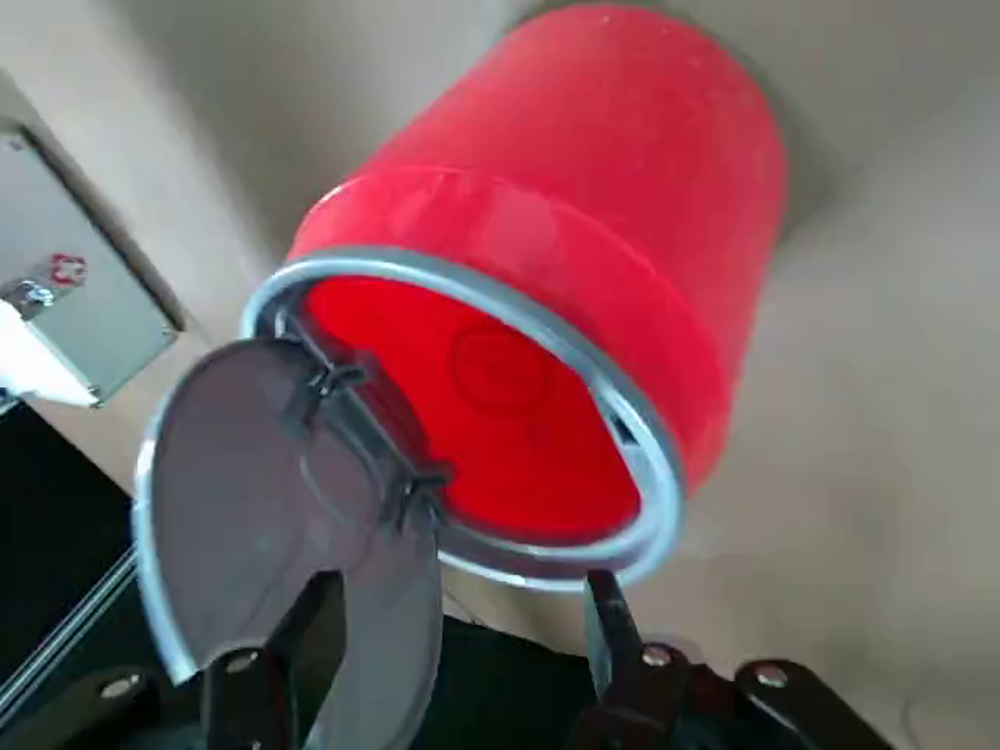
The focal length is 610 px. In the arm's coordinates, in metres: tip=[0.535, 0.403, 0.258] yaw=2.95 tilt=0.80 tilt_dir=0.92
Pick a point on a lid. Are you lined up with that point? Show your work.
Lid: pixel (283, 469)
Spot straight below the gripper: (689, 154)
Gap right in the image ≈ -0.086 m
Gap up in the image ≈ -0.027 m
Image right, in the arm's axes = (cos(yaw), sin(yaw)) = (cos(2.95), sin(2.95)) = (-0.982, 0.190)
Image up, in the arm's axes = (-sin(yaw), cos(yaw)) = (-0.190, -0.982)
Move = gap right × image right + gap up × image up = -0.086 × (-0.982, 0.190) + (-0.027) × (-0.190, -0.982) = (0.090, 0.010) m
Target = tip + move = (0.535, 0.403) + (0.090, 0.010) = (0.625, 0.413) m
Distance to move = √(0.090² + 0.010²) = 0.091 m
Lined up (within 0.02 m)? 0.091 ≥ 0.02, so no
